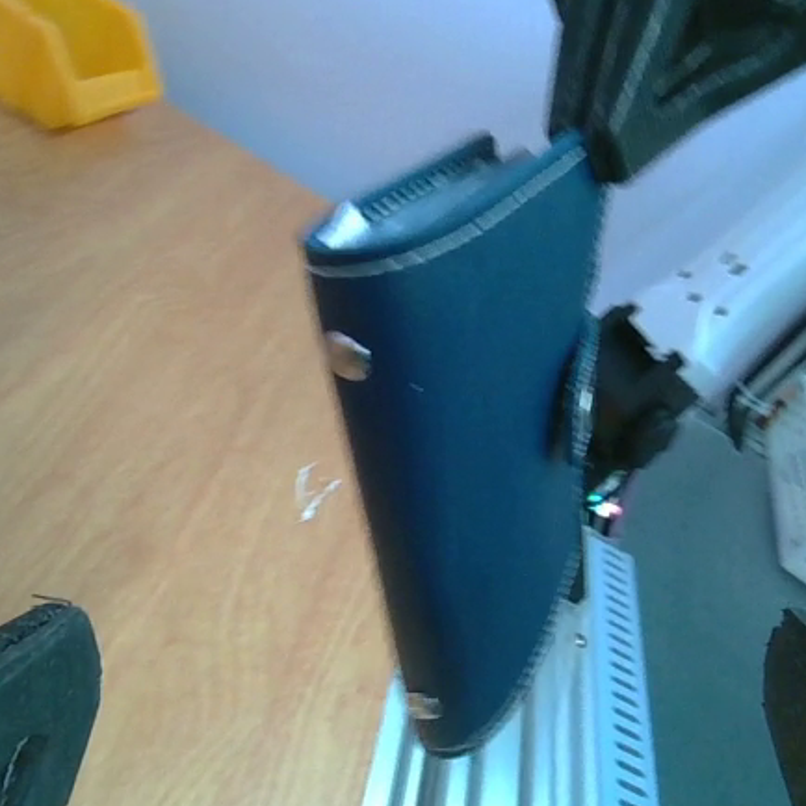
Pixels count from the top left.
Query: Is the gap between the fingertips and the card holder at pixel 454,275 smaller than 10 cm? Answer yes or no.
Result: yes
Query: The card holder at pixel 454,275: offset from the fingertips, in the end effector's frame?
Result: 0.3 cm right, 4.3 cm up and 2.5 cm forward
